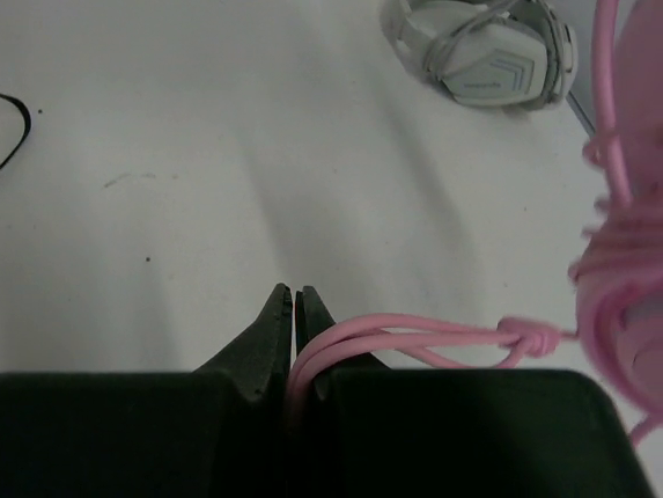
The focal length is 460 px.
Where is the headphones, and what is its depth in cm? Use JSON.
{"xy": [484, 37], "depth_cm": 46.9}
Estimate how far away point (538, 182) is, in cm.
52.4
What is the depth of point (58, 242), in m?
0.352
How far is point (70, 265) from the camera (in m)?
0.348
